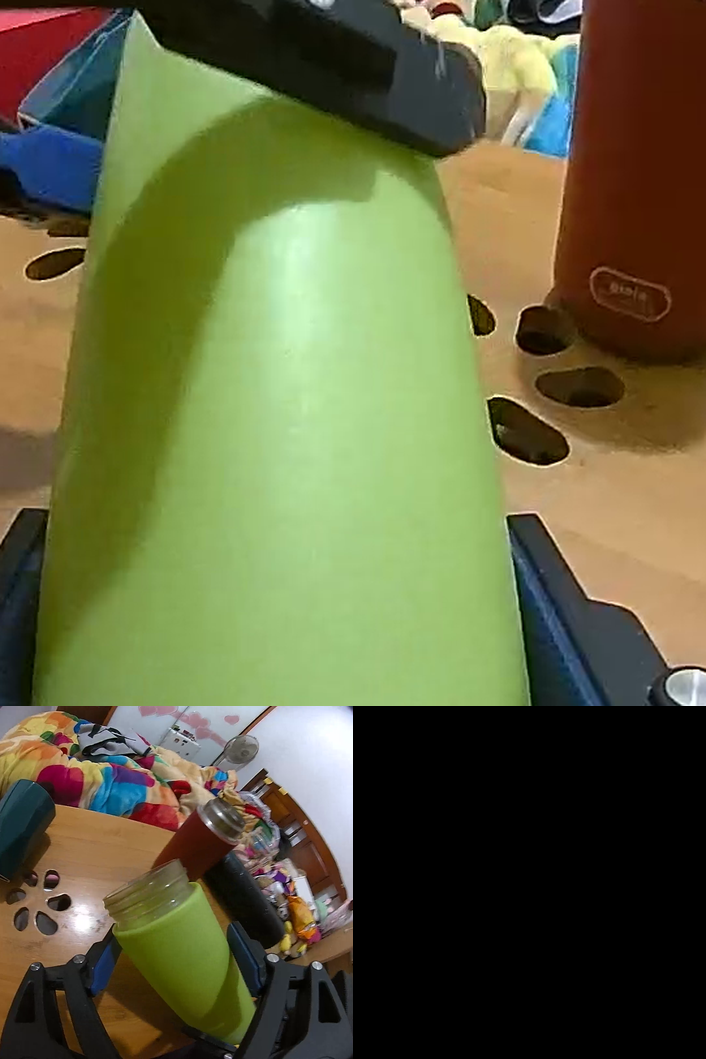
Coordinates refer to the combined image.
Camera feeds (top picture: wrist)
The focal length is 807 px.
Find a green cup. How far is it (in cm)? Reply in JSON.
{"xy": [289, 506], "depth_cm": 8.5}
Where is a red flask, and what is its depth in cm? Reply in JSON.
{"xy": [674, 133], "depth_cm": 17.5}
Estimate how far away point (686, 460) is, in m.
0.182
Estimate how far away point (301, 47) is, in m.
0.102
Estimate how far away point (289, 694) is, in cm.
7.3
